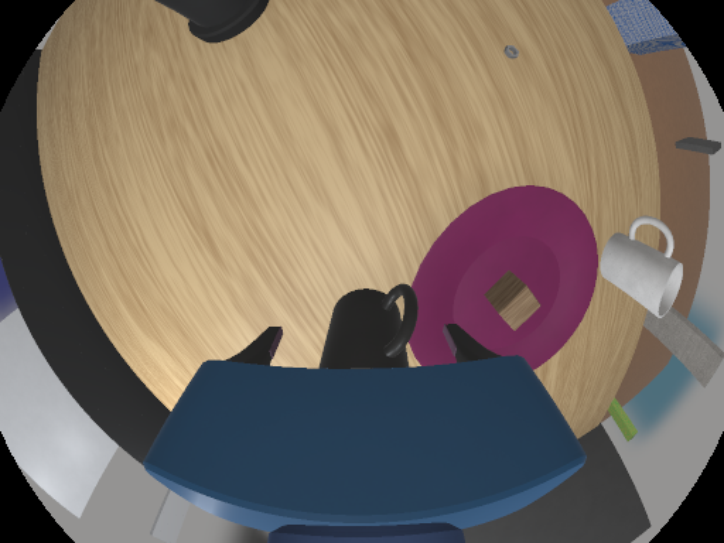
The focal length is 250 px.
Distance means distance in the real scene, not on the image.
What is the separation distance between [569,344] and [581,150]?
0.904 ft

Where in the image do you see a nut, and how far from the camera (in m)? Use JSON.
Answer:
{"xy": [509, 54], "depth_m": 0.136}

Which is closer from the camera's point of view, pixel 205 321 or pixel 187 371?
pixel 205 321

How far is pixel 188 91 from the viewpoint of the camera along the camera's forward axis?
162mm

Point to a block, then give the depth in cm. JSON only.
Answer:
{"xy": [512, 300], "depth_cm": 19.6}

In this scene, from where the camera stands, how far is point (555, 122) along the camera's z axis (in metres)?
0.16

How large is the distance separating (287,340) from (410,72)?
305 millimetres

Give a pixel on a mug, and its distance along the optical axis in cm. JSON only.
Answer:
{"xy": [371, 330], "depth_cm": 18.1}

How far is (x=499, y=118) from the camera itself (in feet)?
0.56

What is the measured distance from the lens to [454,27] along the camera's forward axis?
5.31 inches

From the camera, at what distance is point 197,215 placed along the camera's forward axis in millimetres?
217

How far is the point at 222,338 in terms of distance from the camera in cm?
28.2

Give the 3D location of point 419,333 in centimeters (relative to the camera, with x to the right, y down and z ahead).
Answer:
(5.8, 6.2, 24.0)

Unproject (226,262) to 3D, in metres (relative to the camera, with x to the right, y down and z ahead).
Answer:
(-0.145, -0.010, 0.237)

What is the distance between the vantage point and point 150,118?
0.554 feet

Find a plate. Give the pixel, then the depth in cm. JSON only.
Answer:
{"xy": [494, 248], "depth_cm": 21.6}

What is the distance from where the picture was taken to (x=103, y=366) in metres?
0.28

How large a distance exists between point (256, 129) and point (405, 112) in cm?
13.3

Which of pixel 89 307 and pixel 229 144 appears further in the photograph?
pixel 89 307

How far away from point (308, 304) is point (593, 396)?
664 mm

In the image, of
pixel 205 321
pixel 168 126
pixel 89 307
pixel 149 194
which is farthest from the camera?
pixel 89 307
